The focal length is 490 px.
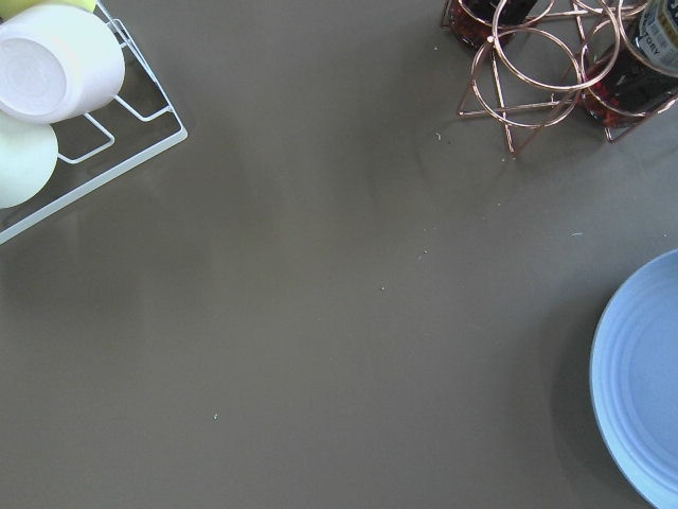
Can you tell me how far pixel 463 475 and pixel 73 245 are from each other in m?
0.38

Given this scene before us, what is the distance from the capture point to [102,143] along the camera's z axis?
45.0 centimetres

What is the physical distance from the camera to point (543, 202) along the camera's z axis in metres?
0.43

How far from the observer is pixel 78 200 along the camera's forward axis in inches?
17.42

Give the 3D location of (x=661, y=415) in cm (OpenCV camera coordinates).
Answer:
(26.2, 12.8, 39.8)

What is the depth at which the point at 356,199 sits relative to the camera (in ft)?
1.44

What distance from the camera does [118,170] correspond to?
0.44 meters

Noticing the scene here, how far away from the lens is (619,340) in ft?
1.32

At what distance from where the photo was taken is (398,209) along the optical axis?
43.5 cm

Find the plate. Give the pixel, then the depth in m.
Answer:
[641, 392], 0.401 m

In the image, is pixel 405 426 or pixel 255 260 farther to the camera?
pixel 255 260

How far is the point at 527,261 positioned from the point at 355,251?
0.485ft

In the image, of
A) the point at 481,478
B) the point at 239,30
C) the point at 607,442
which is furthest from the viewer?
the point at 239,30

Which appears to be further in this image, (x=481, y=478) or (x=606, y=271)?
(x=606, y=271)

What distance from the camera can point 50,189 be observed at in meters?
0.44

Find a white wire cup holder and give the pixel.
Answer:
[101,127]

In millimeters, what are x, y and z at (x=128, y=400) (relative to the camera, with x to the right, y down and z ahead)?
(-175, 119, 410)

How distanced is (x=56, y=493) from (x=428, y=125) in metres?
0.44

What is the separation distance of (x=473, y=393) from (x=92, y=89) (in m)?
0.36
